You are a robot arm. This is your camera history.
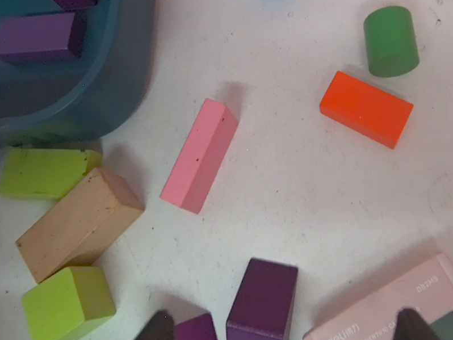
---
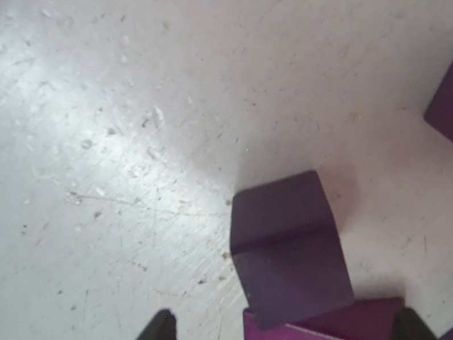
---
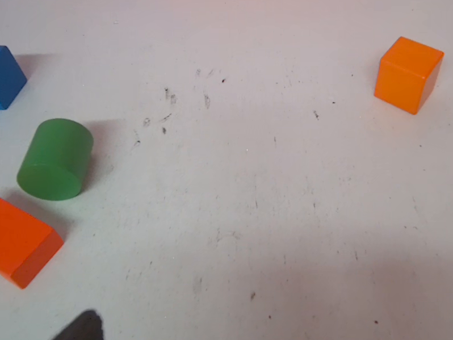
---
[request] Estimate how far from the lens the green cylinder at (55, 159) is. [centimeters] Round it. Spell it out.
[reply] Twenty centimetres
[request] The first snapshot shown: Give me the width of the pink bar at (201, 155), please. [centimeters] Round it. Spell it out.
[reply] Three centimetres
